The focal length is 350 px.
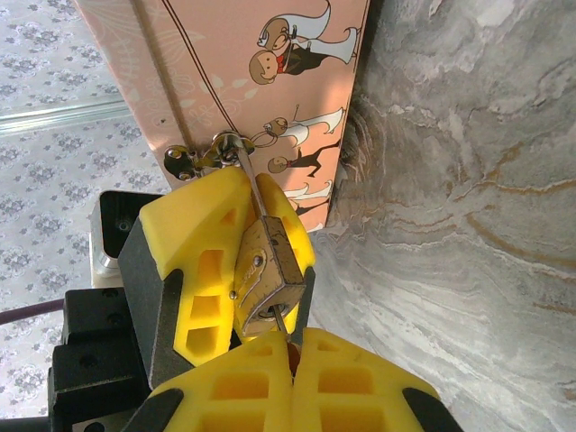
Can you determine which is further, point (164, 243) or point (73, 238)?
point (73, 238)

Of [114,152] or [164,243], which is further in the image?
[114,152]

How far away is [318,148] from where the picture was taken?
165mm

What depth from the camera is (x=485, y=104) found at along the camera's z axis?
0.09 meters

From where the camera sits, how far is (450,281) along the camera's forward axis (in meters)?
0.12

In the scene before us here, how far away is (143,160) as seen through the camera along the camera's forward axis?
779 mm

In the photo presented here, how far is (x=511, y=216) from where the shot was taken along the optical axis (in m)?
0.09

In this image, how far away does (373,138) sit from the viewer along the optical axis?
15.3 centimetres

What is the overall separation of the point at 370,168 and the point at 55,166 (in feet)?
2.62

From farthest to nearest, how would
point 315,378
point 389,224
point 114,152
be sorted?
point 114,152 > point 389,224 > point 315,378

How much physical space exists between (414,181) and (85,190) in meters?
0.78

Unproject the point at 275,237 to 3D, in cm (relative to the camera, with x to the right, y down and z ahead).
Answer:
(-0.4, 0.7, 10.7)

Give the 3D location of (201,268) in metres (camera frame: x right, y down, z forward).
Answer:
(-0.027, 0.016, 0.108)

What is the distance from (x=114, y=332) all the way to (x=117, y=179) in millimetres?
701

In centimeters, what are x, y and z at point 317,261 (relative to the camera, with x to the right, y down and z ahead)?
(2.6, 4.0, 30.4)

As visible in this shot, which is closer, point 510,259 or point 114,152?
point 510,259

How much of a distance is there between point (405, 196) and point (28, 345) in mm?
794

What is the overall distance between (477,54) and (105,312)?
15.7cm

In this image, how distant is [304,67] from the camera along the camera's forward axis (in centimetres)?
12.7

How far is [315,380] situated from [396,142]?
0.10 metres

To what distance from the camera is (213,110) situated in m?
0.13

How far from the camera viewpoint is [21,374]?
651 millimetres

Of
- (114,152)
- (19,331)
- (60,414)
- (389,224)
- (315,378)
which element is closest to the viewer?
(315,378)
